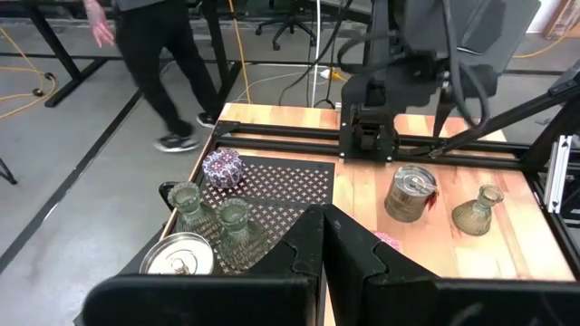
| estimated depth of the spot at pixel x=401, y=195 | 0.5 meters. |
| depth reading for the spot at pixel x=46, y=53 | 2.8 meters. |
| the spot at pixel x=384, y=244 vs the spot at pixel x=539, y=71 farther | The spot at pixel x=539, y=71. |
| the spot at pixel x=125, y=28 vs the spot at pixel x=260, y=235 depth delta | 0.9 meters. |
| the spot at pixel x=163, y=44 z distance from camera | 1.4 meters. |
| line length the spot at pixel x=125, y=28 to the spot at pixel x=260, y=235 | 1.3 meters. |
